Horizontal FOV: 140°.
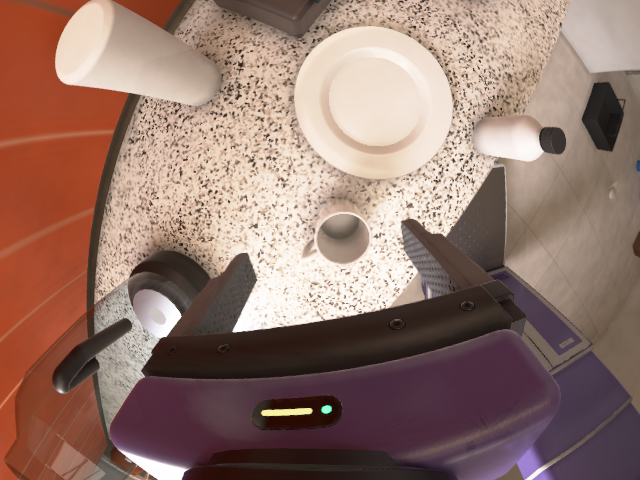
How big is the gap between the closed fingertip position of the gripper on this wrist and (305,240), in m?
0.28

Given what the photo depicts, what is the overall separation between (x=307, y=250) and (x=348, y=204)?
0.10 meters

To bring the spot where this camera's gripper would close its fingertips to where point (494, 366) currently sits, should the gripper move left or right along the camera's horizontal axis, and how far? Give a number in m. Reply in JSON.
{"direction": "right", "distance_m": 0.032}

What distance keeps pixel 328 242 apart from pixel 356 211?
3.40 inches

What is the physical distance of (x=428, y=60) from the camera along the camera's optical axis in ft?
1.09

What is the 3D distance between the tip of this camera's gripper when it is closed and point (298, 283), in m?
0.32

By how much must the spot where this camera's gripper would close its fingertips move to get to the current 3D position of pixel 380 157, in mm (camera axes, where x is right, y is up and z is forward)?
(92, 139, 209)

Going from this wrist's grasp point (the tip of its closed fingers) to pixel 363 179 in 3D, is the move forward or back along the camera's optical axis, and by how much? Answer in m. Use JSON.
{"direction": "forward", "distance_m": 0.237}

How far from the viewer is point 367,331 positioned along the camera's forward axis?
0.07m

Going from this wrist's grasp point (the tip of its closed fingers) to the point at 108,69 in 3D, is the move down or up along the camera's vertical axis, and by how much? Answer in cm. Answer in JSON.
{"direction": "up", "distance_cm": 15.8}

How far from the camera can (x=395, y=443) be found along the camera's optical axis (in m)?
0.03

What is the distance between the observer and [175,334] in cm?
9.9

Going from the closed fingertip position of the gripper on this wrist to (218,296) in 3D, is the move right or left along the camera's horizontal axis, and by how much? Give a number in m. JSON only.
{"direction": "left", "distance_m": 0.058}

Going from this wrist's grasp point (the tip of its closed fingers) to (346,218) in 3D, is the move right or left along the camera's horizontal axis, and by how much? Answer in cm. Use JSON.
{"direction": "right", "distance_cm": 4.1}

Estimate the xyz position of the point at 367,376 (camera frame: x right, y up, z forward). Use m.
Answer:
(0.010, -0.029, 0.050)

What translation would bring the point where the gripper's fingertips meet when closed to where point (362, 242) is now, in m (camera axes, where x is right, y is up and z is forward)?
(0.060, 0.005, 0.207)

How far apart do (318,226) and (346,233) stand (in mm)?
109

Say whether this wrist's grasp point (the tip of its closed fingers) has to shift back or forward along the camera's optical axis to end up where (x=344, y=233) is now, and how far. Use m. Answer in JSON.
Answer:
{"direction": "forward", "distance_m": 0.265}

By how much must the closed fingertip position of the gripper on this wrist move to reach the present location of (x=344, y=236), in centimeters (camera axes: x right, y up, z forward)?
(3.8, 1.5, 26.7)

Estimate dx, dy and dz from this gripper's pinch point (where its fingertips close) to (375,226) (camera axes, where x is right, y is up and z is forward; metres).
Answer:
(0.093, 0.032, 0.266)
